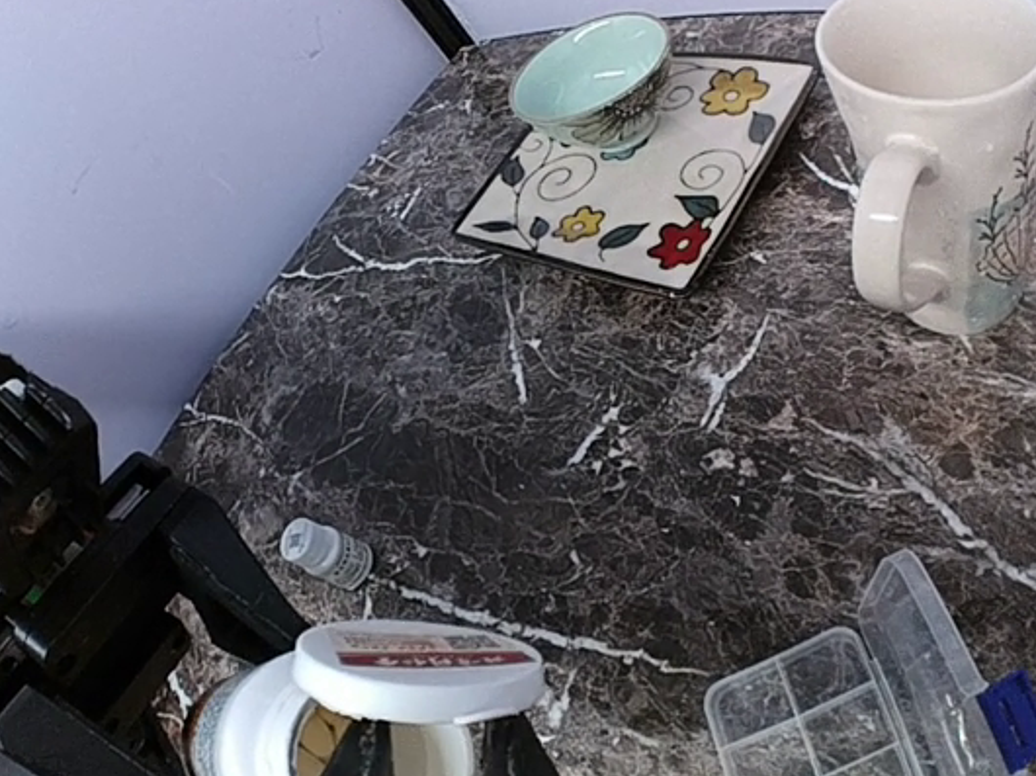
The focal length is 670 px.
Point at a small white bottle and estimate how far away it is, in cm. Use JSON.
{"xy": [317, 548], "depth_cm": 35.2}
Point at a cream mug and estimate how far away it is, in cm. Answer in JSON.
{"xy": [937, 59], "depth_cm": 19.4}
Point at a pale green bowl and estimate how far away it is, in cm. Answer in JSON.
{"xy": [599, 112], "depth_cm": 36.8}
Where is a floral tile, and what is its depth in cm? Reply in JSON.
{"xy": [642, 215], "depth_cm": 38.8}
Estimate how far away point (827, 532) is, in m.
0.243
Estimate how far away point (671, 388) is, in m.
0.326
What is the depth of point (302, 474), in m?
0.466
